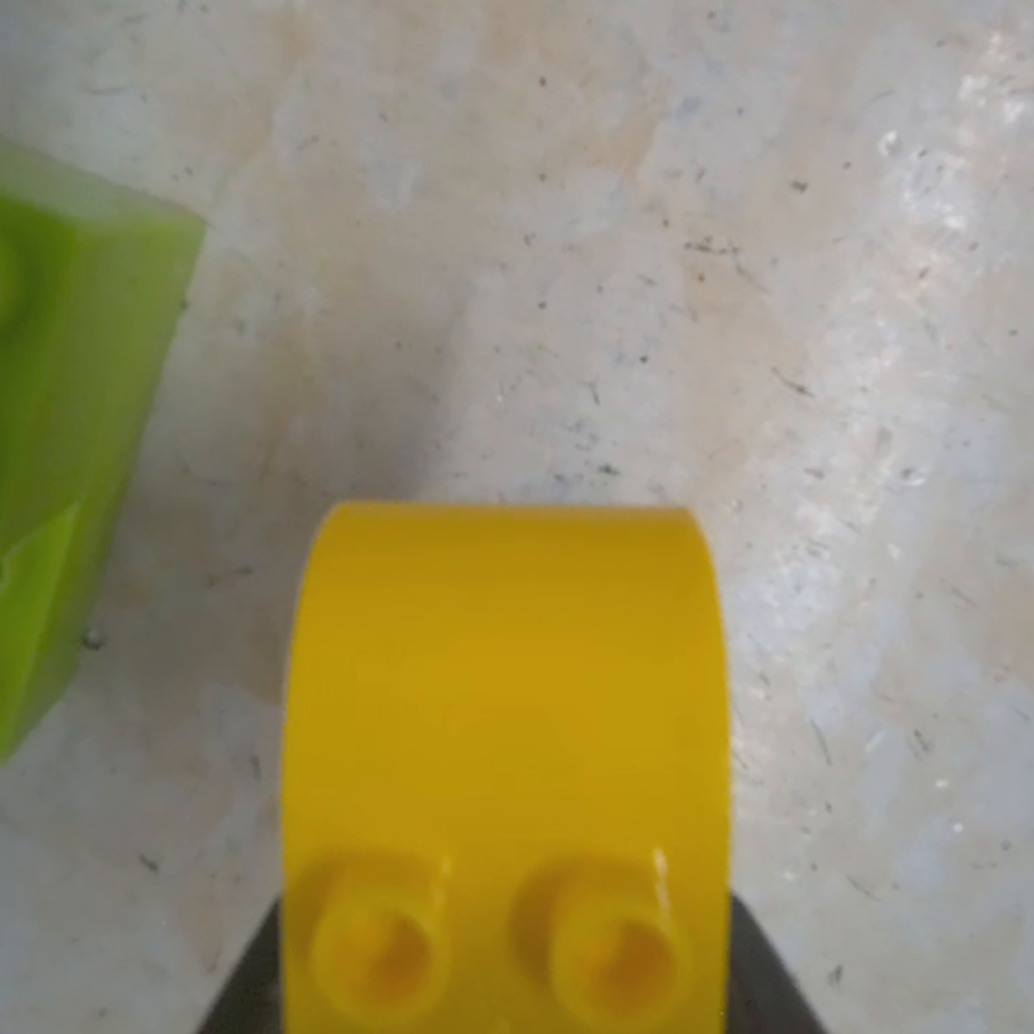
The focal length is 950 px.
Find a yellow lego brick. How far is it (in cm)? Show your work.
Pixel: (503, 684)
Edges: (282, 841), (729, 841)
Size in the image = 729 - 282 = 447 px
Actual size ~ 3.0 cm
Depth = focal length * actual size / size in the image = 950 * 3.0 / 447 = 6.4 cm
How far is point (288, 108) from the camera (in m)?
0.12
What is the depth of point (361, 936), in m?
0.06
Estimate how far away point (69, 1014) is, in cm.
13.5
